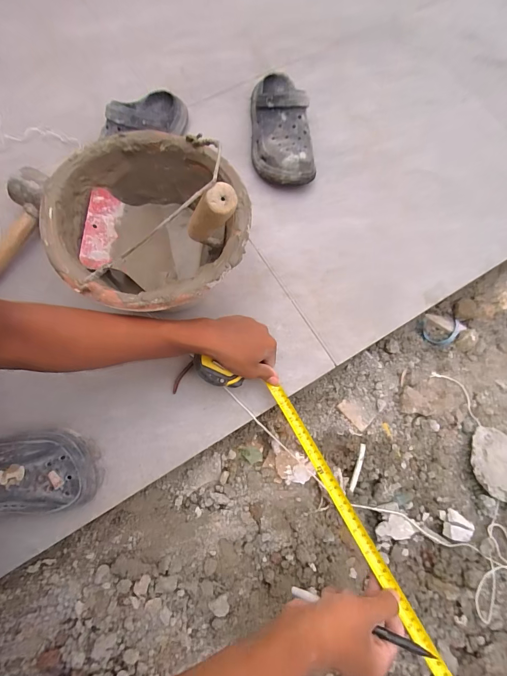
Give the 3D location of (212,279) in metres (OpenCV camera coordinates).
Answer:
(-0.048, -0.068, 0.383)

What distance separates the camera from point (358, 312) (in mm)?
544

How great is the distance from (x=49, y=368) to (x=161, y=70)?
63.6 cm

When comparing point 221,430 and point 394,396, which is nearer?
point 221,430

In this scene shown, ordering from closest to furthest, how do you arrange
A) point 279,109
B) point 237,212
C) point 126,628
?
point 237,212 < point 126,628 < point 279,109

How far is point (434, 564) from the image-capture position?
0.49 meters

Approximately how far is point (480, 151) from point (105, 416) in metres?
0.84

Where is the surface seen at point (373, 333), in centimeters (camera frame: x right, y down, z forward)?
(19.2, -0.7, 52.8)

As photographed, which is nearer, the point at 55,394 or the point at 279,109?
the point at 55,394

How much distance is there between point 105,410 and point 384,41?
3.076 ft

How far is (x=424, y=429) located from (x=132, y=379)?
0.47 metres

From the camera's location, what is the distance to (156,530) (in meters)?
0.48

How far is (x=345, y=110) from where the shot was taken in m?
0.66

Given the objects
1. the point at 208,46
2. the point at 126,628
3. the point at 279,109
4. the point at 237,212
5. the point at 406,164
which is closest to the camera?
the point at 237,212

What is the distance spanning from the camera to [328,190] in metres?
0.61

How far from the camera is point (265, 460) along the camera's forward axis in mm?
518

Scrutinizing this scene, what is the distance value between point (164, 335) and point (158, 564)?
13.34 inches

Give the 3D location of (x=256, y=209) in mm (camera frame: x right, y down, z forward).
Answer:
(6, -225, 577)

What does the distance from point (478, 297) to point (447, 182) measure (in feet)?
0.73

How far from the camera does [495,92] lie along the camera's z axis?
68.1 centimetres

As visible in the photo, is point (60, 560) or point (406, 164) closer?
point (60, 560)

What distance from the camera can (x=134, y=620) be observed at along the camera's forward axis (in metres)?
0.45

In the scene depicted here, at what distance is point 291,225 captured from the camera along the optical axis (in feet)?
1.92
